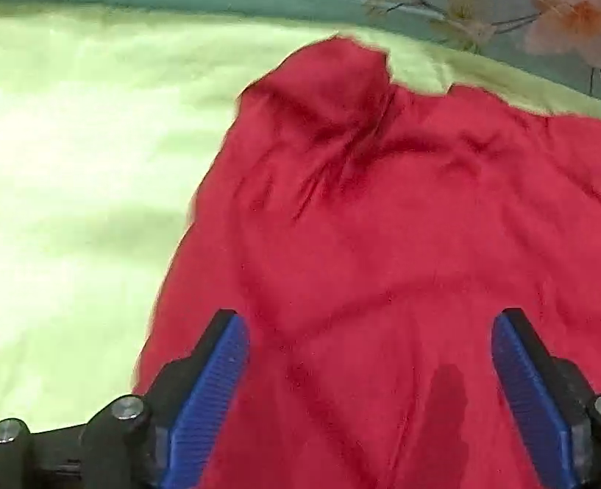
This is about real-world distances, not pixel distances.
Please compute the straight-line distance between the spot at pixel (x=304, y=368) and the spot at pixel (x=333, y=441).
About 1.0 inches

Which one is closer up, the spot at pixel (x=435, y=29) or the spot at pixel (x=304, y=368)?
The spot at pixel (x=304, y=368)

What's the camera depth reading for the spot at pixel (x=538, y=51)?
About 11.1 inches

How far from the camera would you say the spot at pixel (x=333, y=441) is?
About 5.0 inches

How far away does the spot at pixel (x=276, y=61) sit from the point where this was shot?
About 11.0 inches

The spot at pixel (x=418, y=133) is how far from the camera?
About 7.8 inches

Tell me the distance from the camera to the spot at pixel (x=362, y=397).
About 5.2 inches

Based on this photo, what's the distance between the spot at pixel (x=362, y=397) and the spot at pixel (x=418, y=133)?
About 4.8 inches

